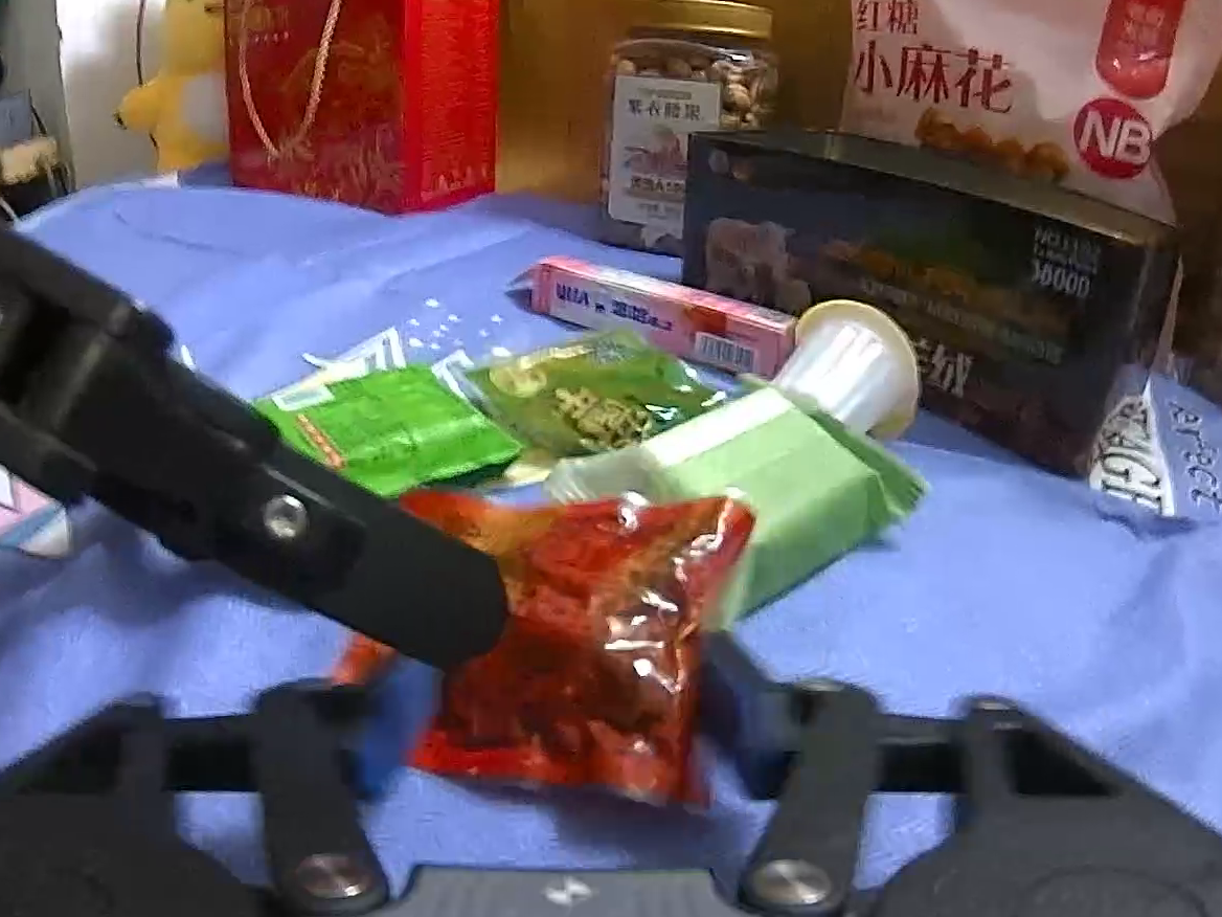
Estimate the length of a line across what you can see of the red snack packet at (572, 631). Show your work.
Actual span: about 5.3 cm
Endpoints: (568, 785), (577, 504)
Apparent span = sqrt((577 - 568)^2 + (785 - 504)^2) = 281 px
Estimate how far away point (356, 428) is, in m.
0.209
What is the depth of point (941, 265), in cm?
24.8
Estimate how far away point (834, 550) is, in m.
0.188
